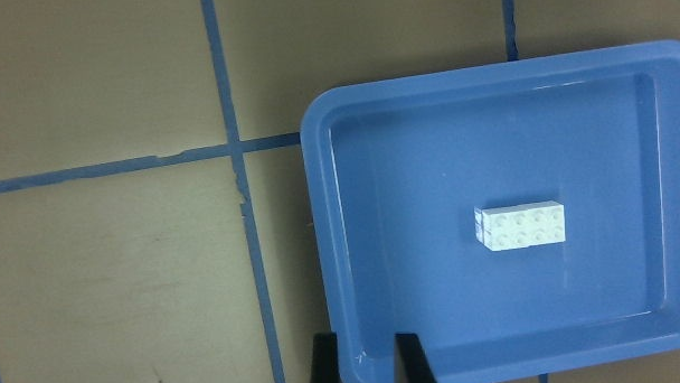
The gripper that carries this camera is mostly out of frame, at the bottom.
### How far apart are the fingertips and the white block? (Unit: centimetres) Roughly is fine. Tell me briefly.
Roughly 32cm.

